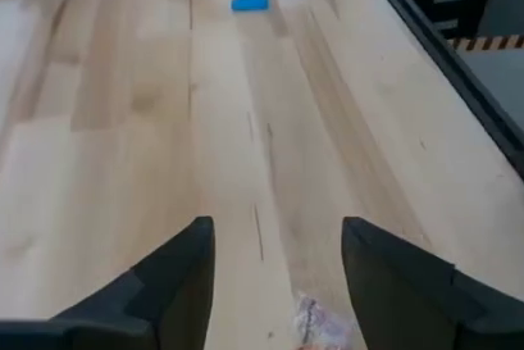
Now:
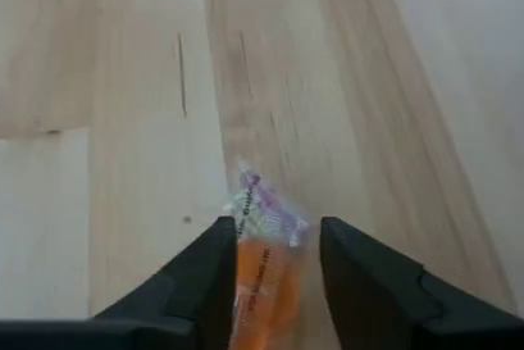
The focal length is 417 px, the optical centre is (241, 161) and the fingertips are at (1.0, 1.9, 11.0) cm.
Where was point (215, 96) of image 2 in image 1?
[282, 247]
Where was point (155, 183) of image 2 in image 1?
[246, 309]
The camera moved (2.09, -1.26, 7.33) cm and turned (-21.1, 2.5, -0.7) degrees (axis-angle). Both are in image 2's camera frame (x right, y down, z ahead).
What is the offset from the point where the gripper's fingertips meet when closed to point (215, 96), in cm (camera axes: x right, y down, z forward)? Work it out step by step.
Same point in image 1: (282, 247)
Lens distortion: small
Corrected for the turn = (282, 247) rotated by (21.1, -2.5, 0.7) degrees = (263, 92)
Shift in x = 263 - 215 = 48 px
Pixels from centre = 263 - 241 = 22 px
Depth = (focal length · move right - pixels from centre · move ahead) / shift = (417 · 2.09 - 22 · 7.33) / 48 = (871.53 - 161.26) / 48 = 710.27 / 48 = 14.8 cm
Right of the camera = (x - centre x) · depth / focal length = (215 - 241) · 14.8 / 417 = -0.9 cm
Down from the camera = (y - centre y) · depth / focal length = (96 - 161) · 14.8 / 417 = -2.3 cm
From the fingertips = (right, down, depth) - fingertips = (-0.9, -2.3, 14.8) - (1.0, 1.9, 11.0) = (-1.9, -4.2, 3.8) cm
Is that point where the fingertips would close? no
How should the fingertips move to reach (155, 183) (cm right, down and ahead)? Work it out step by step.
Same point in image 1: (246, 309)
Lens distortion: small
Corrected for the turn = (246, 309) rotated by (21.1, -2.5, 0.7) degrees = (227, 150)
Shift in x = 227 - 155 = 72 px
Pixels from centre = 227 - 241 = -14 px
Depth = (focal length · move right - pixels from centre · move ahead) / shift = (417 · 2.09 - (-14) · 7.33) / 72 = (871.53 - (-102.62)) / 72 = 974.15 / 72 = 13.5 cm
Right of the camera = (x - centre x) · depth / focal length = (155 - 241) · 13.5 / 417 = -2.8 cm
Down from the camera = (y - centre y) · depth / focal length = (183 - 161) · 13.5 / 417 = 0.7 cm
From the fingertips = (right, down, depth) - fingertips = (-2.8, 0.7, 13.5) - (1.0, 1.9, 11.0) = (-3.8, -1.2, 2.5) cm
Is that point where the fingertips would close? no
